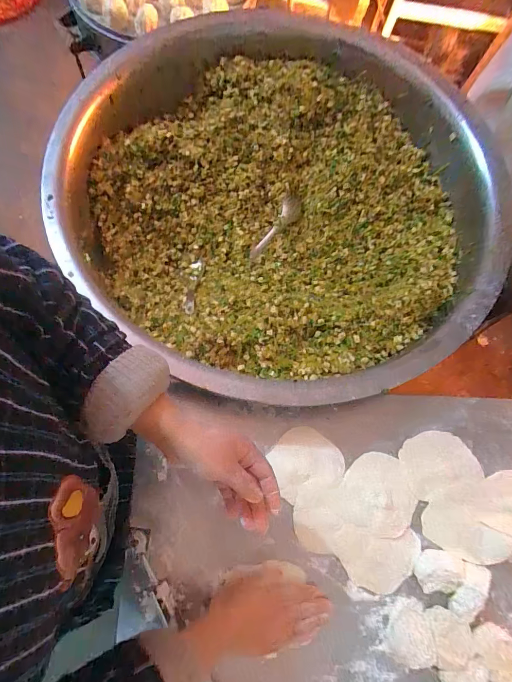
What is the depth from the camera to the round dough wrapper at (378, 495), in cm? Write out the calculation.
Opposite edges: (378, 452), (378, 537)
Physical span across the line of sight ≈ 11.9 cm
Apparent span = 537 − 452 = 85 px
Focal length ≈ 340 px
Distance from the camera = focal length × physical span / apparent span = 340 × 11.9 / 85 = 47.6 cm
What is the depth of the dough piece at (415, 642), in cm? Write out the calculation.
Opposite edges: (409, 606), (409, 668)
Physical span across the line of sight ≈ 8.0 cm
Apparent span = 668 − 606 = 62 px
Distance from the camera = focal length × physical span / apparent span = 340 × 8.0 / 62 = 43.9 cm
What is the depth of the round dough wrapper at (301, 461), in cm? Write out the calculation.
Opposite edges: (277, 482), (341, 452)
Physical span across the line of sight ≈ 10.1 cm
Apparent span = √((341 − 277)² + (482 − 452)²) = 71 px
Distance from the camera = focal length × physical span / apparent span = 340 × 10.1 / 71 = 48.4 cm
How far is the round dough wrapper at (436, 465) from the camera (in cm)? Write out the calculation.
Opposite edges: (411, 488), (477, 458)
Physical span across the line of sight ≈ 10.4 cm
Apparent span = √((477 − 411)² + (488 − 458)²) = 72 px
Distance from the camera = focal length × physical span / apparent span = 340 × 10.4 / 72 = 49.1 cm
